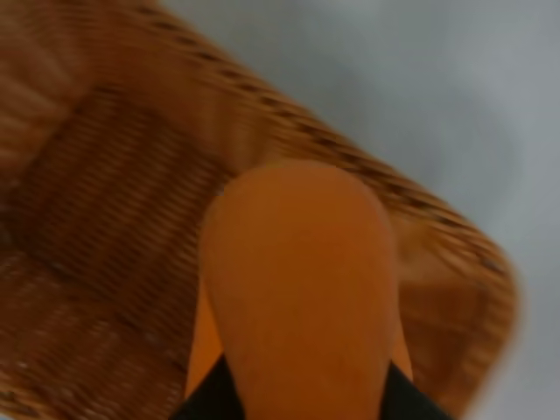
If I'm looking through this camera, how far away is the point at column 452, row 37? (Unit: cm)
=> 33.3
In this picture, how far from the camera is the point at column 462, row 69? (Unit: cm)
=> 32.7
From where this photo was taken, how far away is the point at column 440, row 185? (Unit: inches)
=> 13.0
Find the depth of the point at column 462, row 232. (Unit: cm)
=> 26.3
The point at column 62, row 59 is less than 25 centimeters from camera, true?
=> Nope.
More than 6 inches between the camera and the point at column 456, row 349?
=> Yep.
